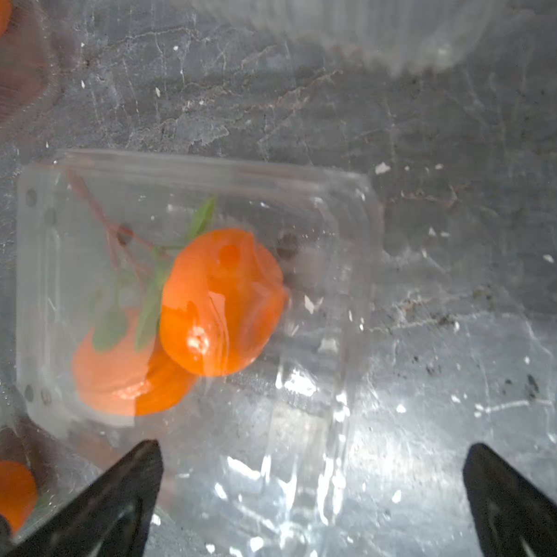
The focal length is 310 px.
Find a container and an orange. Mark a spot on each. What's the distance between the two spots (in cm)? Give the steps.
Container: at (254, 434), depth: about 19.3 cm
Orange: at (226, 296), depth: about 13.0 cm
Difference across the image: about 8.2 cm
Depth difference = 19.3 - 13.0 = 6.3 cm
Total distance = sqrt(difference across the image^2 + depth difference^2) = sqrt(8.2^2 + 6.3^2) = 10.3 cm
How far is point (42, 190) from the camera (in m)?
0.246
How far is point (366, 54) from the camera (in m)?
0.149
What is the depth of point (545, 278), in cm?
13.1
